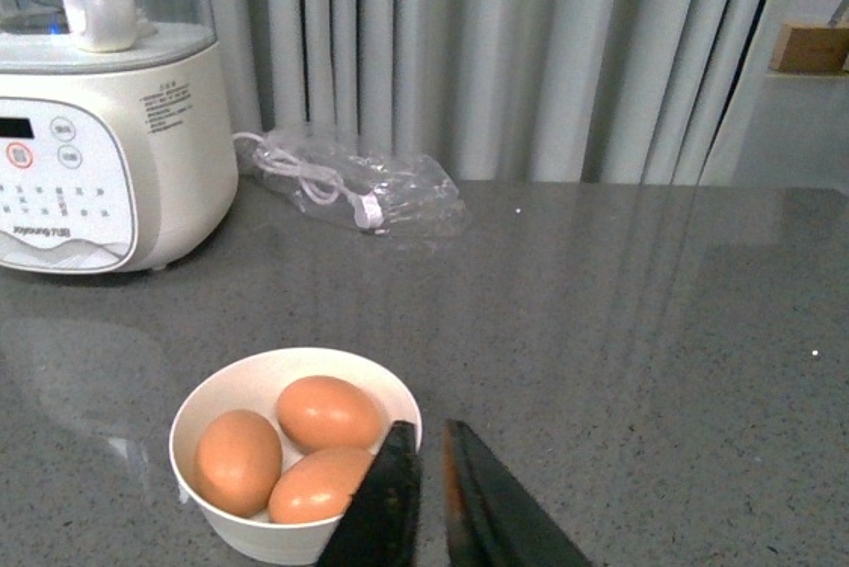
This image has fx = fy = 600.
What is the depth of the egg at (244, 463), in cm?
28.6
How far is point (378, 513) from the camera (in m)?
0.076
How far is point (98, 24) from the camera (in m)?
0.406
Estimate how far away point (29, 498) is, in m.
0.306
